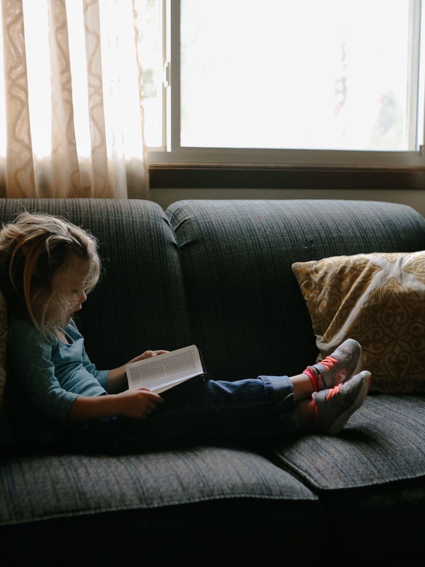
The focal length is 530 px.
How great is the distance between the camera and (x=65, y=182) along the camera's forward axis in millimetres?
1802

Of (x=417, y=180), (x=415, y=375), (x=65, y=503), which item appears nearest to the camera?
(x=65, y=503)

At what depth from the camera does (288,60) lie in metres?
2.29

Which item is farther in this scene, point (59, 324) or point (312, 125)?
point (312, 125)

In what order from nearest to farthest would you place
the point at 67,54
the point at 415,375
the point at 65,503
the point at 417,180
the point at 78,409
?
the point at 65,503, the point at 78,409, the point at 415,375, the point at 67,54, the point at 417,180

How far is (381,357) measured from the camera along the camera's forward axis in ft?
4.84

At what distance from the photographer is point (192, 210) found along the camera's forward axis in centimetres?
176

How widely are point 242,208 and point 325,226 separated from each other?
0.93ft

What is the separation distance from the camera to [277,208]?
1.83 metres

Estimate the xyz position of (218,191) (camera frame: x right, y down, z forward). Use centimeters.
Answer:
(2, -37, 213)

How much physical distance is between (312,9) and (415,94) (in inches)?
23.4

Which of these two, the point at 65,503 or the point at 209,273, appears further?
the point at 209,273

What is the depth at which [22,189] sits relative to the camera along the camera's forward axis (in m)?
1.75

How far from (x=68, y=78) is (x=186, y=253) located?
2.29 feet

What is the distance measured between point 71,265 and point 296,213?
0.86 meters

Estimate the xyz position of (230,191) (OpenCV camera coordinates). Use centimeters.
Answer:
(7, -37, 215)

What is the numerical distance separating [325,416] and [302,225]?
71 centimetres

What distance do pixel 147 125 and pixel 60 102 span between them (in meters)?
0.45

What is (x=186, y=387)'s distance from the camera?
123cm

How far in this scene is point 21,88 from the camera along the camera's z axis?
1709 millimetres

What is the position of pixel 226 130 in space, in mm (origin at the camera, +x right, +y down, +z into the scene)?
(61, -646, 2252)

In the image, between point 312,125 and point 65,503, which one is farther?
point 312,125

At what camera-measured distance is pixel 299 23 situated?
90.0 inches
